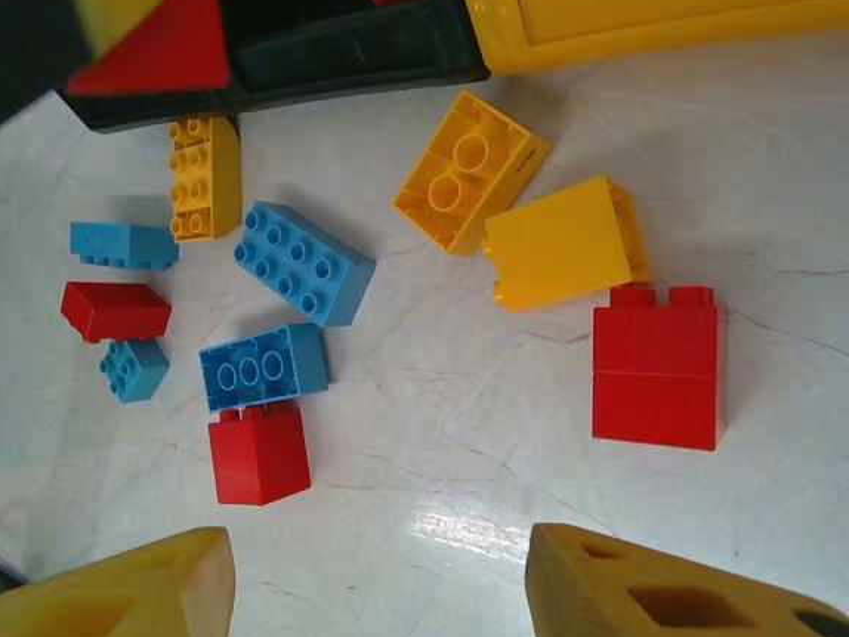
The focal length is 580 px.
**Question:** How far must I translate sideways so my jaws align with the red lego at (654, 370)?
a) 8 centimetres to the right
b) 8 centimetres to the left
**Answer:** a

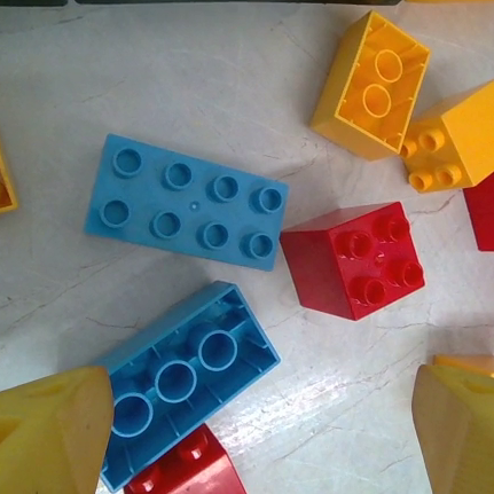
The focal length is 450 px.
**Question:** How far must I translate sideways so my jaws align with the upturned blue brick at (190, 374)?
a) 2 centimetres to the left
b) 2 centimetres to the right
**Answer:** a

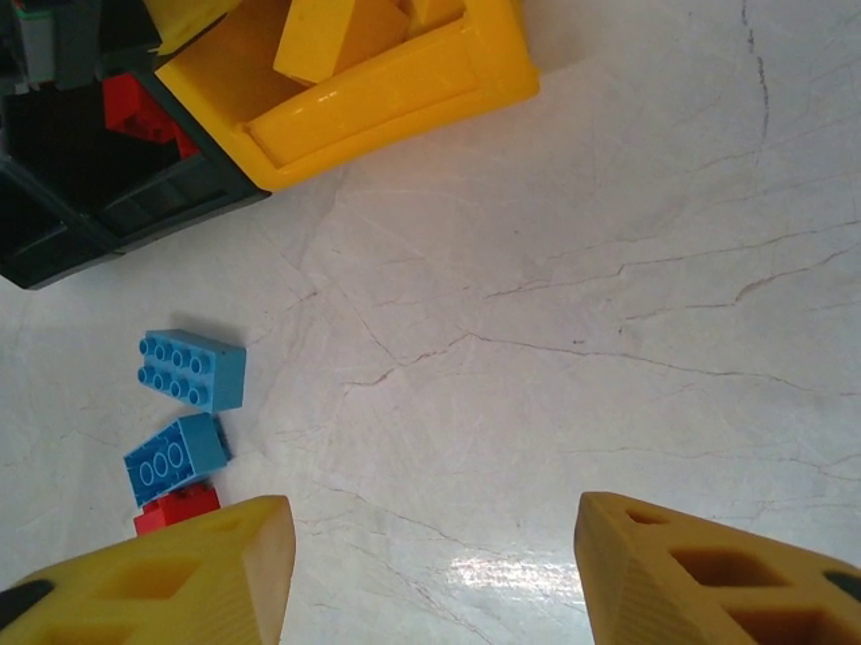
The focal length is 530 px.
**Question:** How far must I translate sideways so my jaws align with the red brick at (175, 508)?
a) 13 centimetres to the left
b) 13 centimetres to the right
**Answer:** a

